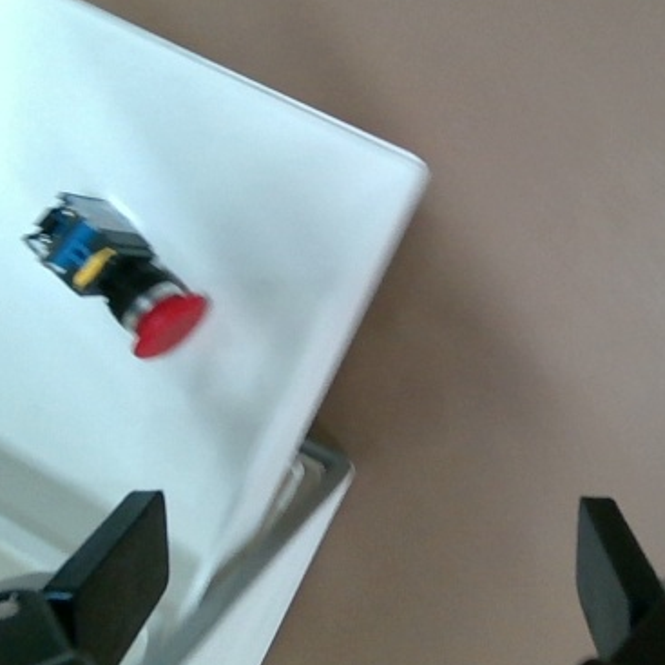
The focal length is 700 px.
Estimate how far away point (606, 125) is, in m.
0.44
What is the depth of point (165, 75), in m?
0.33
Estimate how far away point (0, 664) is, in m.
0.10
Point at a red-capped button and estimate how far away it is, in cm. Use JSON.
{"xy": [163, 327], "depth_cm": 30.3}
